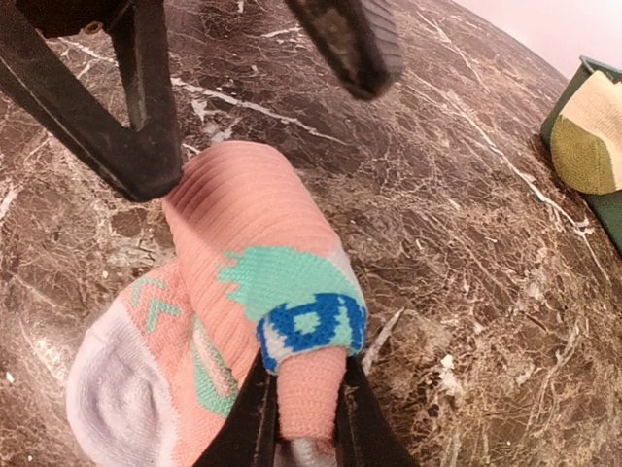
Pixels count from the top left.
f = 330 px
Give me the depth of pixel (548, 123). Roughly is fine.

22 cm.

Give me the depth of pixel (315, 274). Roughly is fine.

8 cm.

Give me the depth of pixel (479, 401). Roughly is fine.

12 cm.

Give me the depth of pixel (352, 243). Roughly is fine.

15 cm.

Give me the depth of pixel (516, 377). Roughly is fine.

13 cm.

